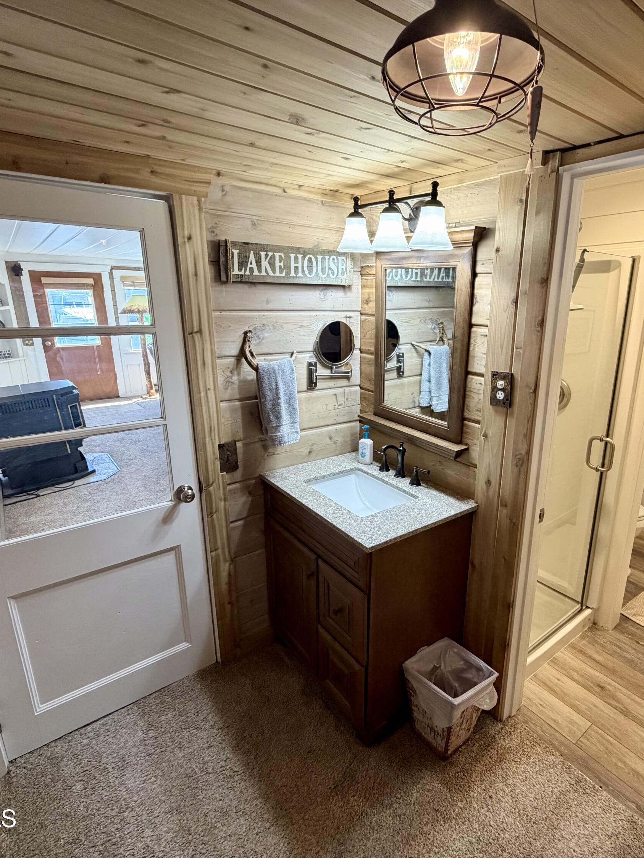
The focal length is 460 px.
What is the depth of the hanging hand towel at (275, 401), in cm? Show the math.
Endpoints: (274, 361), (282, 445)
Actual size ≈ 35.9 cm
Size in pixels = √((282 − 274)² + (445 − 361)²) = 84 px
Distance from the camera = focal length × actual size ÷ size in pixels = 460 × 35.9 ÷ 84 = 196.6 cm
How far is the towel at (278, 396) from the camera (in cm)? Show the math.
Endpoints: (274, 361), (282, 445)
Actual size ≈ 35.9 cm
Size in pixels = √((282 − 274)² + (445 − 361)²) = 84 px
Distance from the camera = focal length × actual size ÷ size in pixels = 460 × 35.9 ÷ 84 = 196.6 cm
